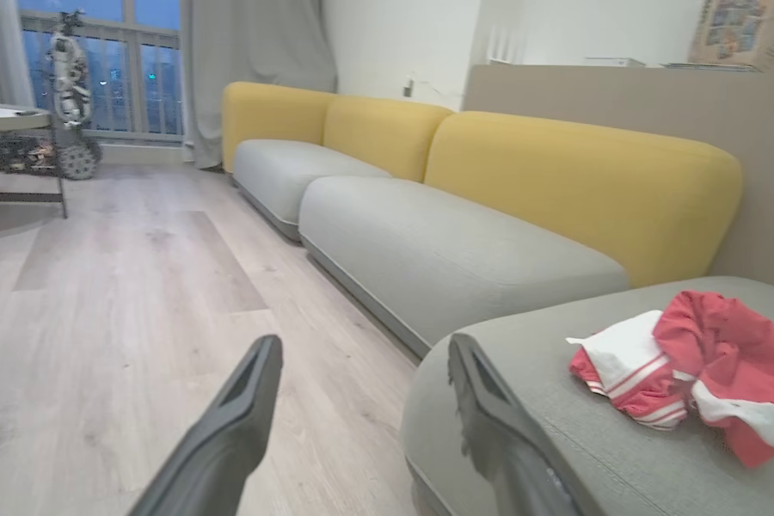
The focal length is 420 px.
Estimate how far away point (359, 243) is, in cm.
136.8
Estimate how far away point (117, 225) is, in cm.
190.8
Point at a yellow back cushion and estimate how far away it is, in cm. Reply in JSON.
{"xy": [632, 192], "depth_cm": 117.0}
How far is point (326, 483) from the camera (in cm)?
78.1
